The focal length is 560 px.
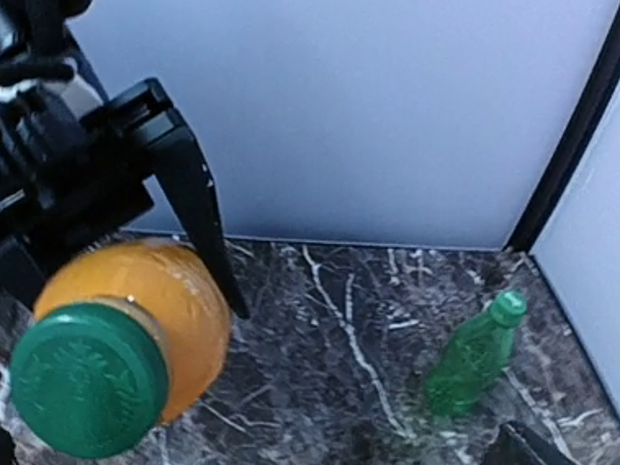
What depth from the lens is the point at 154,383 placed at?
0.126 meters

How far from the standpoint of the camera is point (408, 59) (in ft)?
2.037

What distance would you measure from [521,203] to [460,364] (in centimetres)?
39.1

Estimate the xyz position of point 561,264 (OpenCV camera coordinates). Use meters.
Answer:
(0.373, 0.053, 0.776)

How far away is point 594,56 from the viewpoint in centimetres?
66.8

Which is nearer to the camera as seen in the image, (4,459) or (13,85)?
(4,459)

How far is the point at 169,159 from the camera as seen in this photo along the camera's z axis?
20.8 cm

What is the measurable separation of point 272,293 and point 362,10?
0.330 metres

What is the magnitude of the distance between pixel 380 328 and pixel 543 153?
36.1cm

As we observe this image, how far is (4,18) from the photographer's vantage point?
22.2 centimetres

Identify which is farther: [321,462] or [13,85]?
[321,462]

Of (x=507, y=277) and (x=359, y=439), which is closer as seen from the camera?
(x=359, y=439)

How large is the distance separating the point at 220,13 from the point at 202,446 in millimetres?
424

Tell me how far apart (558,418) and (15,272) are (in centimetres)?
59.3

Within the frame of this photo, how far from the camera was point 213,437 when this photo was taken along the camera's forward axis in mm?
484

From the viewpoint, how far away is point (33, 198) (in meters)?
0.201

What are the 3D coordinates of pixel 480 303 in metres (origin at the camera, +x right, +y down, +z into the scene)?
(0.220, 0.094, 0.703)

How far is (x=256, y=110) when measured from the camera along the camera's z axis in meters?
0.628

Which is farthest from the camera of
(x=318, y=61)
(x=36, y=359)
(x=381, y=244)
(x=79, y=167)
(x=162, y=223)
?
(x=381, y=244)

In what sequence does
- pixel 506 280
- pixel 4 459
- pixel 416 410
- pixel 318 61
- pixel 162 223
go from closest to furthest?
pixel 4 459
pixel 416 410
pixel 318 61
pixel 162 223
pixel 506 280

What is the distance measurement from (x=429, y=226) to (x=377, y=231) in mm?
81

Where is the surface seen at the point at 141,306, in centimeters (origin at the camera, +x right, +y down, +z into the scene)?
(-4.6, 2.1, 14.8)

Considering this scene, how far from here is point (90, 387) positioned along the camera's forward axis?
122 millimetres
